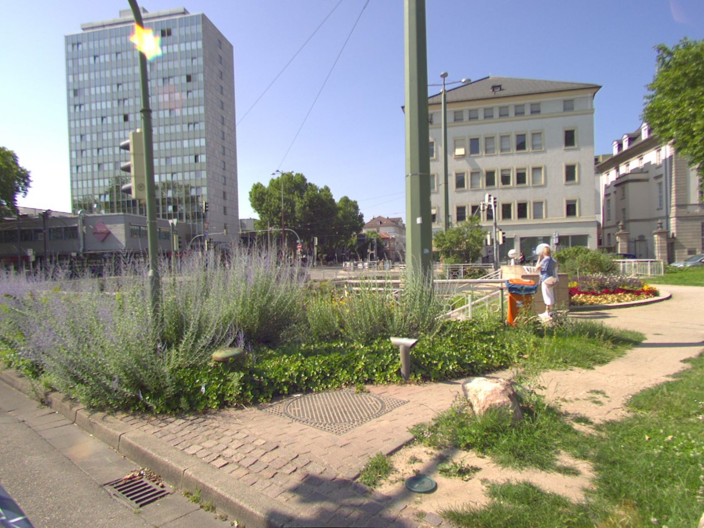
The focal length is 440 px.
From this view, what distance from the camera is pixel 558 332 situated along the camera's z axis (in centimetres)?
693

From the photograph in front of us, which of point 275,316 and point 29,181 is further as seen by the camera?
point 29,181

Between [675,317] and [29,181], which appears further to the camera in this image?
[29,181]

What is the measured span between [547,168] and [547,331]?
4679 centimetres

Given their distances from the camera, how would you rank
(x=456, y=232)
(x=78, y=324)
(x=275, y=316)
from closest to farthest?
1. (x=78, y=324)
2. (x=275, y=316)
3. (x=456, y=232)

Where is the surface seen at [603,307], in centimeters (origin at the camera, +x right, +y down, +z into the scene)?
(643, 108, 1163)

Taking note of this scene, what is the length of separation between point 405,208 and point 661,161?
178ft

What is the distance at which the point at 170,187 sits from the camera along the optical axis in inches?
2998

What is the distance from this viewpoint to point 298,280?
686cm

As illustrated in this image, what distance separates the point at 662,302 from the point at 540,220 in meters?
38.5

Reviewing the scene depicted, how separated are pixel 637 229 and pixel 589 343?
54.7 m

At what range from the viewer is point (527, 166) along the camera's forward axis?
48970 mm

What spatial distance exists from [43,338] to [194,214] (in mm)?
74799

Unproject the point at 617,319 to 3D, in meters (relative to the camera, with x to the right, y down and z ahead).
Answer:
(5.77, 1.17, 9.88)

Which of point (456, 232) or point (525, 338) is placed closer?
point (525, 338)

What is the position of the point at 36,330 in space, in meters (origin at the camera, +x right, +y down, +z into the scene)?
(-4.30, 0.89, 5.78)

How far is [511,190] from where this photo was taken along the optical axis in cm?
4933

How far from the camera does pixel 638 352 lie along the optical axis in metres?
6.39

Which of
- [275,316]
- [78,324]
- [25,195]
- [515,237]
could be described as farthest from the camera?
[25,195]

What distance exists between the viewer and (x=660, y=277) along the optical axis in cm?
2288

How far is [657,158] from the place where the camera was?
50470 mm

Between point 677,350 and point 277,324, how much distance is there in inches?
224

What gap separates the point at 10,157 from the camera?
5586 cm
